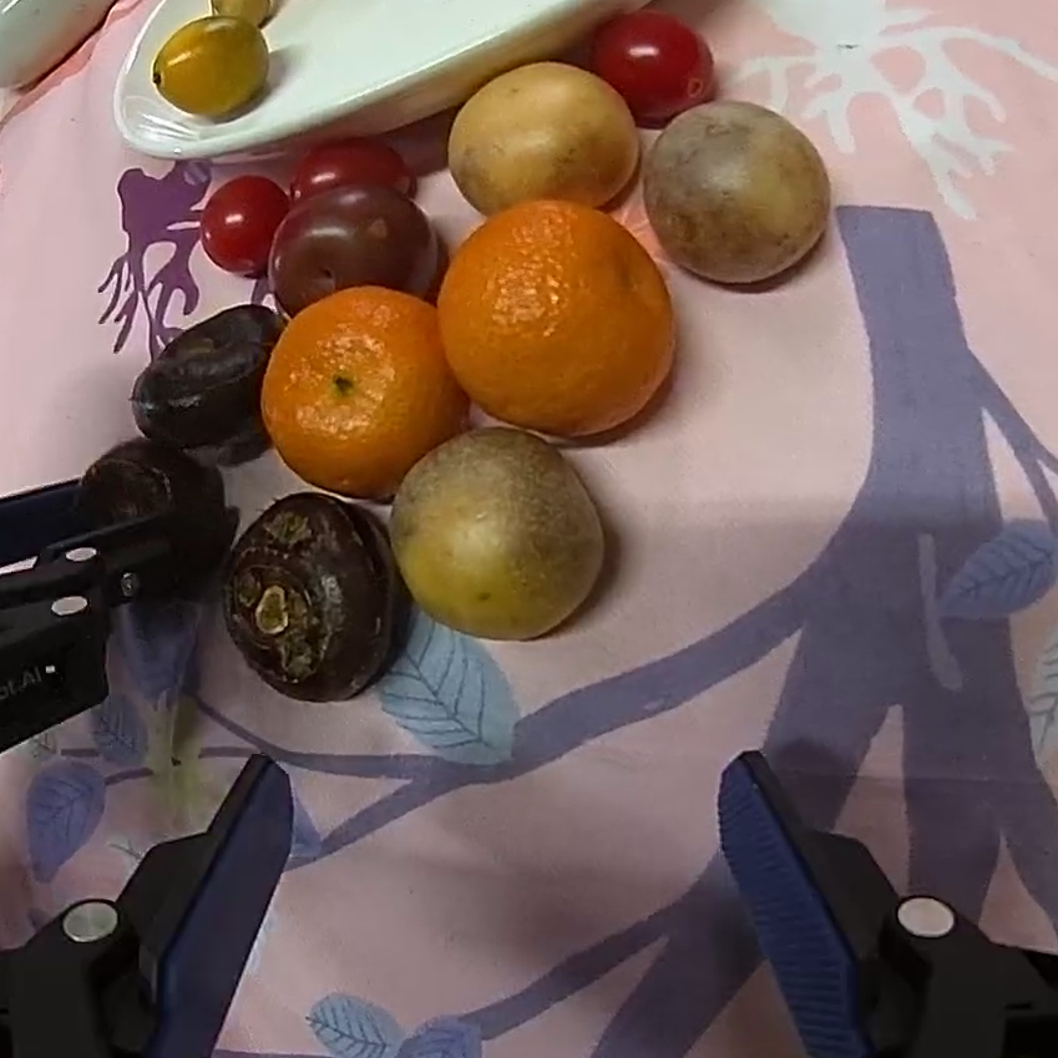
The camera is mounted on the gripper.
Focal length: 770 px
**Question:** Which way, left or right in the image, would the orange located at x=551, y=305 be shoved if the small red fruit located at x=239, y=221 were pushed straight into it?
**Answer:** right

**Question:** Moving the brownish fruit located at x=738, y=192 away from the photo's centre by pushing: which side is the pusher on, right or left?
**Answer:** left

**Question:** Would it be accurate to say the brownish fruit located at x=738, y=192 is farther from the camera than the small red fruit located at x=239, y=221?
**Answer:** no

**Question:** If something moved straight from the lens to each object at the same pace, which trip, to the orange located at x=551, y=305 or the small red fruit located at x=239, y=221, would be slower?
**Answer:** the small red fruit

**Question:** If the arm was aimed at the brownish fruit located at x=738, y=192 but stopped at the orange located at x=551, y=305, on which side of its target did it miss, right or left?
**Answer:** left

